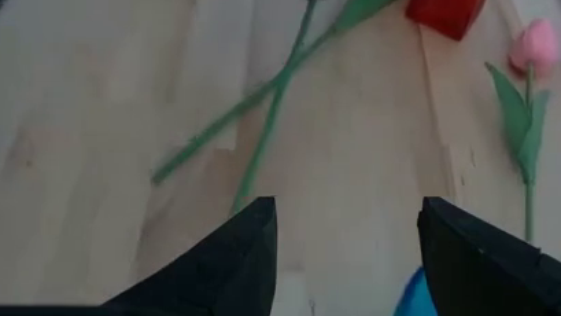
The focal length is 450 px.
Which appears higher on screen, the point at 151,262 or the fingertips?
the fingertips
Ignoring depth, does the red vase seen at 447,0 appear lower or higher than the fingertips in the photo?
higher
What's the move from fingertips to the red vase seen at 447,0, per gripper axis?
9.6 centimetres right, 3.4 centimetres up, 26.6 centimetres forward
